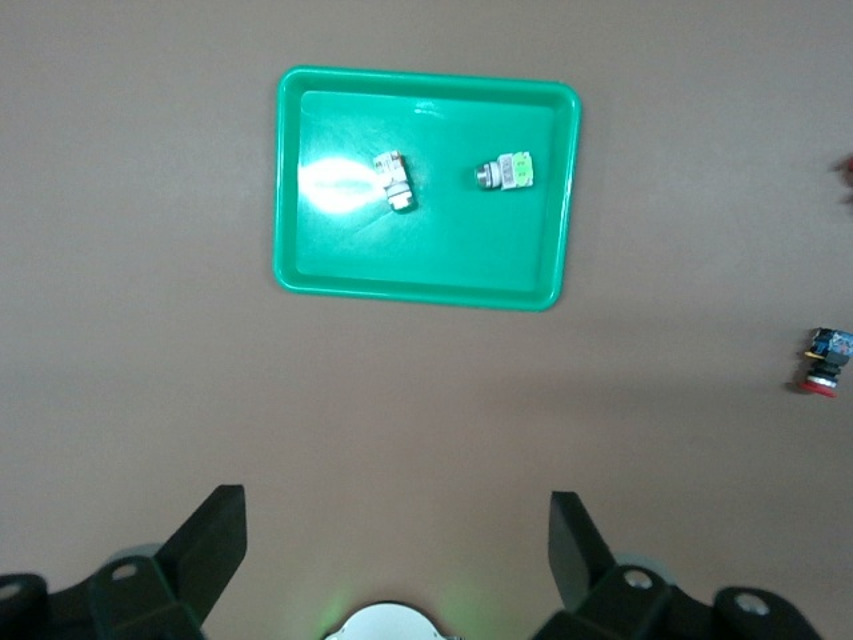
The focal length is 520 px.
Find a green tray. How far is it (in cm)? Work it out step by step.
Pixel: (475, 247)
Opposite edges: (276, 179), (569, 198)
Size in the image = sqrt((569 - 276)**2 + (198 - 179)**2) = 294 px
Physical size ~ 33.6 cm
Distance = focal length * physical size / size in the image = 520 * 33.6 / 294 = 59.4 cm
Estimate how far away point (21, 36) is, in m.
0.588
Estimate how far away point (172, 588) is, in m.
0.111
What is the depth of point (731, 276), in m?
0.615
